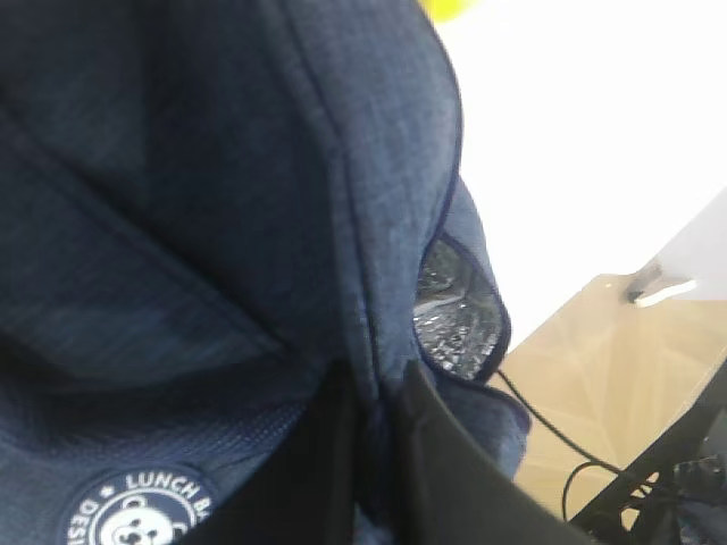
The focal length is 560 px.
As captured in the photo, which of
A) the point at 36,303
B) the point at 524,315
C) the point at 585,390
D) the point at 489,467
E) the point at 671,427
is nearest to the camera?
the point at 489,467

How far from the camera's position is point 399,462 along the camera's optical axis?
8.6 centimetres

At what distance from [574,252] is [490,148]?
0.357 ft

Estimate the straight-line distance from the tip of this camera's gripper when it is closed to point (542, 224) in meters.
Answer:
0.32

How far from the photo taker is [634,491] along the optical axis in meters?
0.49

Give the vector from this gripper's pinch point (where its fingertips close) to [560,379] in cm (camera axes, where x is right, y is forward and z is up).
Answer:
(56.2, 149.4, -32.7)

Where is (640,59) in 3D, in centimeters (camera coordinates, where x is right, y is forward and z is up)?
(24.6, 50.3, 17.3)

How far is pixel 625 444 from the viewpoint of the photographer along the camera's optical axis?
1740 mm

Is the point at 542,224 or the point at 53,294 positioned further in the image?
the point at 542,224

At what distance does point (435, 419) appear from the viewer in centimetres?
9.1

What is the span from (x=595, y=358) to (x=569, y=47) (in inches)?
57.32

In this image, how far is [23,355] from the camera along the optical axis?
0.387 ft

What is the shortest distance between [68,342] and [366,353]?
66mm

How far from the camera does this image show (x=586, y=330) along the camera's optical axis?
5.571 ft

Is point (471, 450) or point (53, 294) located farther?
point (53, 294)

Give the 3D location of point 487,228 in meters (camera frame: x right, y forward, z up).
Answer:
(0.084, 0.378, 0.017)

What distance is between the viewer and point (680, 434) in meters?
0.51

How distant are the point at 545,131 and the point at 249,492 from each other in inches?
15.68

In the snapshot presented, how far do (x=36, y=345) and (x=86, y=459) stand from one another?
0.085ft

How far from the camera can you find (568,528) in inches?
2.51

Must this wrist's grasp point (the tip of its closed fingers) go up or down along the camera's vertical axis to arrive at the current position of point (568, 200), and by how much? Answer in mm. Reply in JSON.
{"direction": "up", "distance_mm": 76}

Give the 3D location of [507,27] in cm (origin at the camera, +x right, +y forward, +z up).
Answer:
(10.3, 40.6, 16.3)

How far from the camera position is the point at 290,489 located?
0.238 ft

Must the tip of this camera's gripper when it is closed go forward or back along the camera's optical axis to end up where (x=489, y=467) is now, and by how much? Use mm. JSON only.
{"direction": "back", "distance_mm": 42}

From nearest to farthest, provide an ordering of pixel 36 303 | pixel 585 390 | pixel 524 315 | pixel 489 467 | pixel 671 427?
1. pixel 489 467
2. pixel 36 303
3. pixel 524 315
4. pixel 671 427
5. pixel 585 390

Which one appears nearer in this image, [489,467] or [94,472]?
[489,467]

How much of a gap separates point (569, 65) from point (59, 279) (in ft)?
1.40
